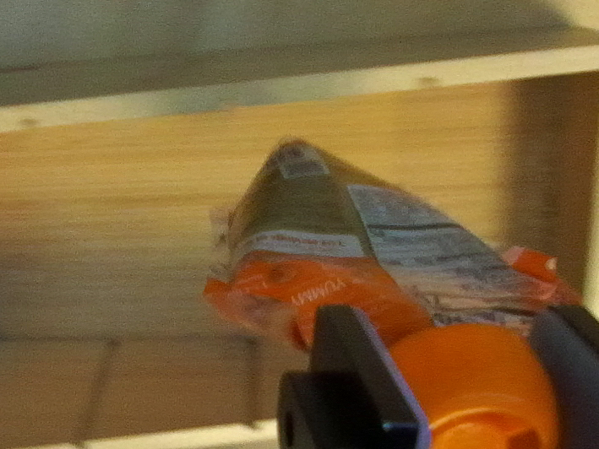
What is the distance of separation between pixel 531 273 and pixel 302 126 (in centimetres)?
16.1

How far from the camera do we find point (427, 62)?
0.979 feet

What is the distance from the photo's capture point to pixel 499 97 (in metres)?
0.366

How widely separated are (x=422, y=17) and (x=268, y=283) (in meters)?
0.188

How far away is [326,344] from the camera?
152 mm

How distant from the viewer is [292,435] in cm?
14.6

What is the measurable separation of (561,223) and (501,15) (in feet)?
0.266

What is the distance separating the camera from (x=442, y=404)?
15.5cm

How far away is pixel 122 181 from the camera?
0.367 meters

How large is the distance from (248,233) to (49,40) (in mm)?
175

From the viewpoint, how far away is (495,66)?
0.305 metres

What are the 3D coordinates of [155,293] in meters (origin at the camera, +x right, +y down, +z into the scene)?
(-0.062, 0.029, 0.381)

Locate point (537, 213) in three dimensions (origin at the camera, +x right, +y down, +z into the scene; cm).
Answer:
(9.0, -0.3, 38.0)

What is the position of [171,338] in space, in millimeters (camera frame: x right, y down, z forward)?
(-55, 50, 386)

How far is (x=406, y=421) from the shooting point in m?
0.124

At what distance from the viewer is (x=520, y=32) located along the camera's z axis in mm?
359
